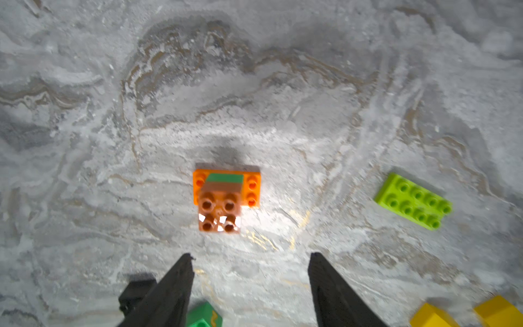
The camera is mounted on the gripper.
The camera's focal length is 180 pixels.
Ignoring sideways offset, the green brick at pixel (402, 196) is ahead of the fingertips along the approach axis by 3 inches.
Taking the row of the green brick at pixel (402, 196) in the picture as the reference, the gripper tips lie below it.
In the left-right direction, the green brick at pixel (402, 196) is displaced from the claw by 6 inches right.
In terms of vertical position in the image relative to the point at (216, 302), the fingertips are further up.
